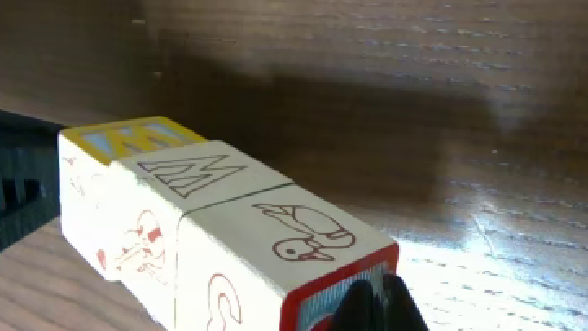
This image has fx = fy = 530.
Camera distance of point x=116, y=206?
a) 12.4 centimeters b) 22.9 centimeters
a
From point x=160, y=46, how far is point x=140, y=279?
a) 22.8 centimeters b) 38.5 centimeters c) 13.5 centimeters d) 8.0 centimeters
d
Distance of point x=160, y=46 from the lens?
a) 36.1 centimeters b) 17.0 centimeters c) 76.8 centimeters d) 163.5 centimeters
b
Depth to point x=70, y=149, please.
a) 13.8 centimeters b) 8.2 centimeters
a
